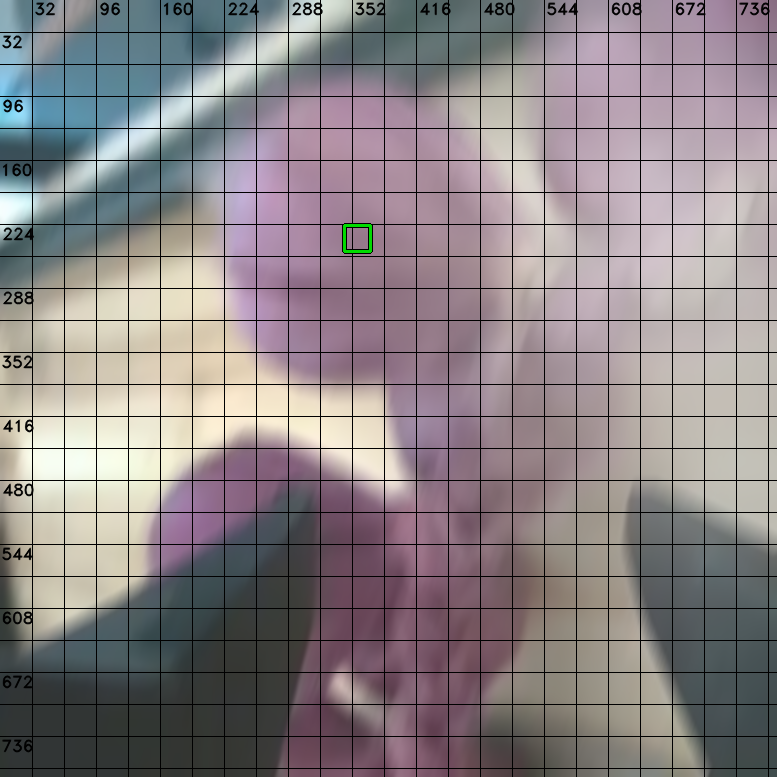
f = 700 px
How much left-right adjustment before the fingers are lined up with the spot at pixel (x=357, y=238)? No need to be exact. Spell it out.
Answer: Two centimetres left
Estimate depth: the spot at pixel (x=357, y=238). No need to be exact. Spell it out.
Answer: Eleven centimetres
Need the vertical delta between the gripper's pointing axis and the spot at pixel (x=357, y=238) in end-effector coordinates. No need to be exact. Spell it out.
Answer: Four centimetres up
